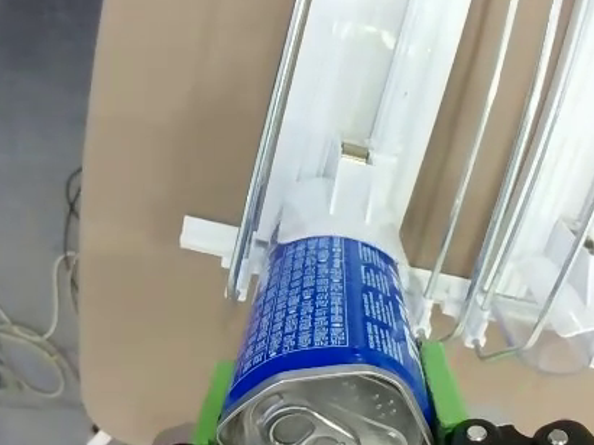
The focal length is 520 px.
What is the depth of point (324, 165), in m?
0.233
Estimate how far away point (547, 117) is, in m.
0.221
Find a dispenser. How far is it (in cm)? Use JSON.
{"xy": [538, 120], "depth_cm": 22.4}
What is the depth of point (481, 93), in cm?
22.2
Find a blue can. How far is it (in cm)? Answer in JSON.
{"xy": [333, 359], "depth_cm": 11.2}
